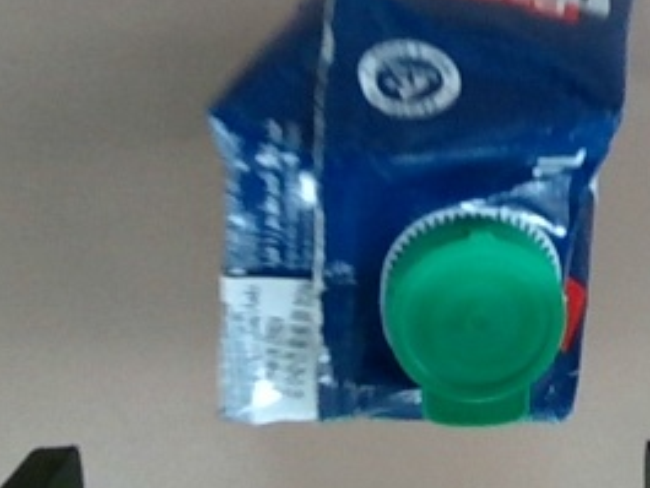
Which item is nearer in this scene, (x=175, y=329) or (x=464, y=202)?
(x=464, y=202)

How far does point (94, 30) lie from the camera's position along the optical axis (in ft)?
1.25

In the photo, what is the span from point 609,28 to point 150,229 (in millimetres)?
286

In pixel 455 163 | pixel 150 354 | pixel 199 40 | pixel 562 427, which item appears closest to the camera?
pixel 455 163

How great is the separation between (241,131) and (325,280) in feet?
0.10

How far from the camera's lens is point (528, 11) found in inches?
7.17

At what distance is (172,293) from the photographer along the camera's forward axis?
451 millimetres

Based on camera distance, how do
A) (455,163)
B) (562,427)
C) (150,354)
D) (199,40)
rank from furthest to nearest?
(150,354), (562,427), (199,40), (455,163)

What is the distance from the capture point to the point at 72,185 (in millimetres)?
429

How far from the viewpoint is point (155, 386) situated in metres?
0.49

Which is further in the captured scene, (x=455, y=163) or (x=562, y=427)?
(x=562, y=427)

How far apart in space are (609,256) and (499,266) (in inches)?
9.74

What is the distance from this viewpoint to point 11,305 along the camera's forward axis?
48.0 cm

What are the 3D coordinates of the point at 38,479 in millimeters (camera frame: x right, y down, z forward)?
(-40, 33, 146)

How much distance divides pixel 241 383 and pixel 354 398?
2.2 centimetres

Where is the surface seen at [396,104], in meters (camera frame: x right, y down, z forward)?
(0.012, -0.024, 0.163)

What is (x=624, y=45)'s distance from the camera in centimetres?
18.0

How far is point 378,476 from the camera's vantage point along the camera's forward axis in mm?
492

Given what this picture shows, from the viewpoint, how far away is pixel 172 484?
1.736 feet

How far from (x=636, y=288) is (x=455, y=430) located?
0.393 ft

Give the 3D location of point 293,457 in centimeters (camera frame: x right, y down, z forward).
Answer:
(-1.4, 10.5, 49.7)

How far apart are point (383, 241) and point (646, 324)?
0.27 metres

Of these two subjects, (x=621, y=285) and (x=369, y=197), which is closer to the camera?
(x=369, y=197)
